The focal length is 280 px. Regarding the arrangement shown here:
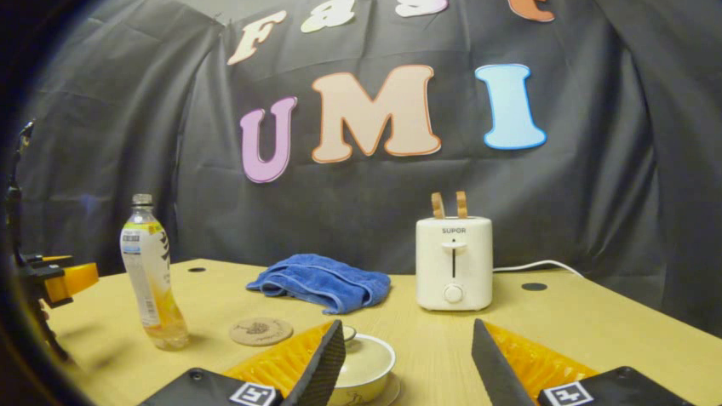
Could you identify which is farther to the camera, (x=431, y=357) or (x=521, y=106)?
(x=521, y=106)

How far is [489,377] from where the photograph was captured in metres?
0.091

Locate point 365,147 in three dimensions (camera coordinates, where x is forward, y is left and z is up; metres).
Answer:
(0.782, -0.010, 0.183)

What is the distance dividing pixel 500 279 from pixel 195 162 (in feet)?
3.961

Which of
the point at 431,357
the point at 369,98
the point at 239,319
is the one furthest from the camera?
the point at 369,98

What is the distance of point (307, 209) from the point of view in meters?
0.834

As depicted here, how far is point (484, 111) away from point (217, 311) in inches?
33.16

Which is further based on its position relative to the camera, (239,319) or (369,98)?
(369,98)

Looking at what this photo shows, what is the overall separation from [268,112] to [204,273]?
64.2cm

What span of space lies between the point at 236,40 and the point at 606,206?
5.392 feet

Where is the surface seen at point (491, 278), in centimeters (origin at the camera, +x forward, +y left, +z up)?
(39.9, -21.4, -14.4)

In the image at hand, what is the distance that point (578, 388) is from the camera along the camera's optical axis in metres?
0.046

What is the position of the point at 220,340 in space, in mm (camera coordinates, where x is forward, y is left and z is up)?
(298, 208, -208)

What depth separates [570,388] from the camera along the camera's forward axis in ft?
0.156

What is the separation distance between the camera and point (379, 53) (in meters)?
0.793

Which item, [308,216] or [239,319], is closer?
[239,319]

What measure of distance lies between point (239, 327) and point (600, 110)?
0.940 m

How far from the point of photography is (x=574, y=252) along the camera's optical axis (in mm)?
522

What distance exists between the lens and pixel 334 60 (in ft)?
2.740

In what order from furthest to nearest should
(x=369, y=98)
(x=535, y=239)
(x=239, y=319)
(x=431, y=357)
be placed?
1. (x=369, y=98)
2. (x=535, y=239)
3. (x=239, y=319)
4. (x=431, y=357)

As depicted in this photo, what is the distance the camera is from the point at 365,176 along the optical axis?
78.1cm

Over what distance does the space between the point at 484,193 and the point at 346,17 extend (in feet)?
3.007

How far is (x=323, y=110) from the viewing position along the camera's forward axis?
32.74 inches
